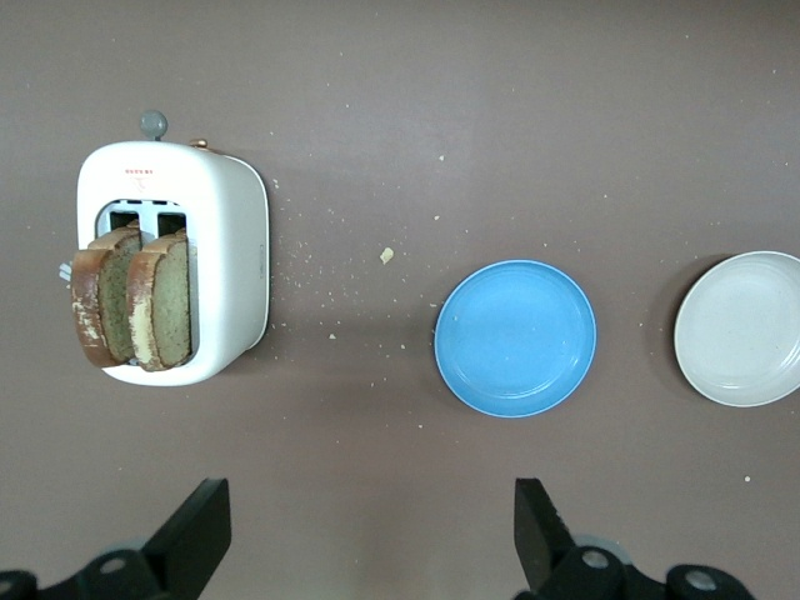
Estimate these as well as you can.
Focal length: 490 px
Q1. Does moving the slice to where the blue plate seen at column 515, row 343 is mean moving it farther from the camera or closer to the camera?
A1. Farther

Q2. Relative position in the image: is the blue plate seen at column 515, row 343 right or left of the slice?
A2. Right

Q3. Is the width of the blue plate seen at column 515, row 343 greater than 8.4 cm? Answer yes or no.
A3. Yes

